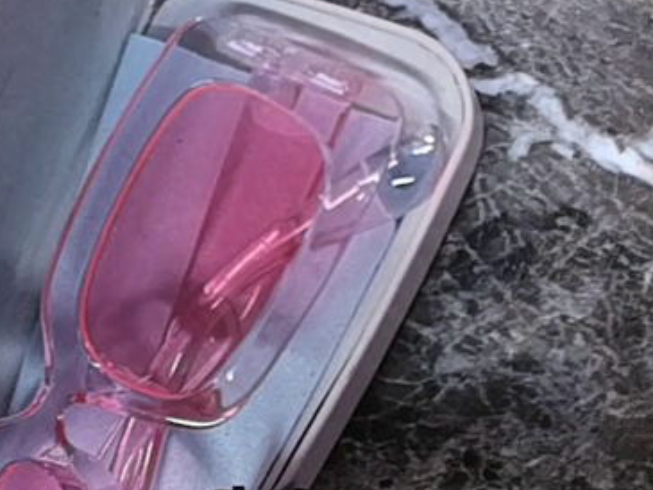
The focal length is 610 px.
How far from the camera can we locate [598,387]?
3.51 inches

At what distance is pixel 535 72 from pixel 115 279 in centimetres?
8.5

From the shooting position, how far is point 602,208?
0.300 feet

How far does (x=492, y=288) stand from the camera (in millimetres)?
98

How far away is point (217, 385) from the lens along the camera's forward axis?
106 mm

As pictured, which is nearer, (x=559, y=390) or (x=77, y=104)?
(x=559, y=390)

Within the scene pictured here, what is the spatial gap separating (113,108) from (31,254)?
0.115ft

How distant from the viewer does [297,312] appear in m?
0.103

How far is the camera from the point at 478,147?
99mm

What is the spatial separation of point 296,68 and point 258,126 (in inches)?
0.50

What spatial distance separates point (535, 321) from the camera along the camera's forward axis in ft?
0.310

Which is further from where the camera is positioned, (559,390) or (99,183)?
(99,183)

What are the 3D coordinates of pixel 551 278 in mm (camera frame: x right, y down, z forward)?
(36, 6, 94)

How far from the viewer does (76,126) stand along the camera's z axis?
0.115 m

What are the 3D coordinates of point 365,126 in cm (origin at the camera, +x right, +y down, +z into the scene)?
(0.7, -2.0, 10.2)

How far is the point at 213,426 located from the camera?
0.348ft

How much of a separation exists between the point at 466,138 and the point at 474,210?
0.039 ft

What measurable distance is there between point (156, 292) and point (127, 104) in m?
0.038

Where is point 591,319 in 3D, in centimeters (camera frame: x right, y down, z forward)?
(4.2, 1.2, 9.1)

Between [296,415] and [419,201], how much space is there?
41 mm
